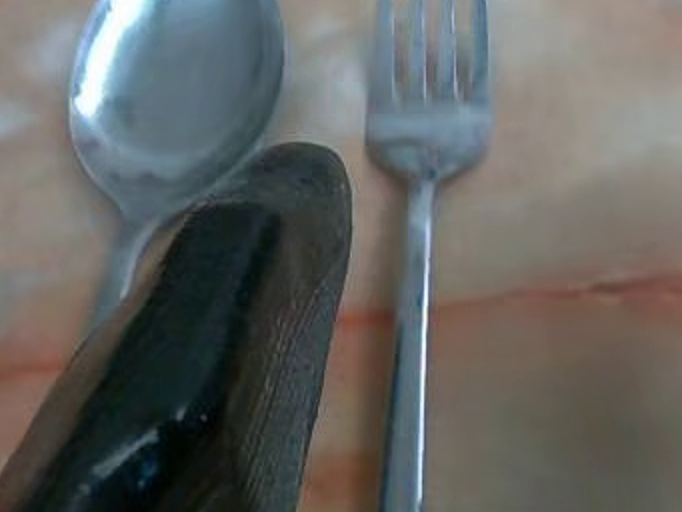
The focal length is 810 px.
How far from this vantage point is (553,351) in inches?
4.65

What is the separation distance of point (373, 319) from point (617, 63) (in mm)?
71

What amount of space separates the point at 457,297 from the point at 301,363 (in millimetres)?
54

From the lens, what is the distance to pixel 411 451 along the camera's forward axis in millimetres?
112

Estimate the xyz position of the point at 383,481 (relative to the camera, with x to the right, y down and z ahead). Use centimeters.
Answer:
(0.6, 3.1, 11.2)

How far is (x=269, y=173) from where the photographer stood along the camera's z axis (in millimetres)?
85

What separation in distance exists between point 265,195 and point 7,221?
0.304 ft

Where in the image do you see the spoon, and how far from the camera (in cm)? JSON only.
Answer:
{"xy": [175, 69], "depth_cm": 16.3}

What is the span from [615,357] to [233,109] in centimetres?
8.2

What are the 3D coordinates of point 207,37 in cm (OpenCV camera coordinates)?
(-2.7, -4.5, 16.6)

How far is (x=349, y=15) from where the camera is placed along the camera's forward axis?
17.0 cm

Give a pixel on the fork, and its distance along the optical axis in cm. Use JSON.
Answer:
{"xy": [423, 129], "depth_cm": 14.6}

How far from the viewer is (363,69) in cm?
15.9

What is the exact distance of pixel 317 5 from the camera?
0.570 feet

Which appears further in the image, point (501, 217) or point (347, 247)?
point (501, 217)

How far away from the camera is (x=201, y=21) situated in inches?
6.62

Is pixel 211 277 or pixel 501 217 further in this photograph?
pixel 501 217

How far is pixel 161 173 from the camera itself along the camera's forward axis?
14.6 centimetres
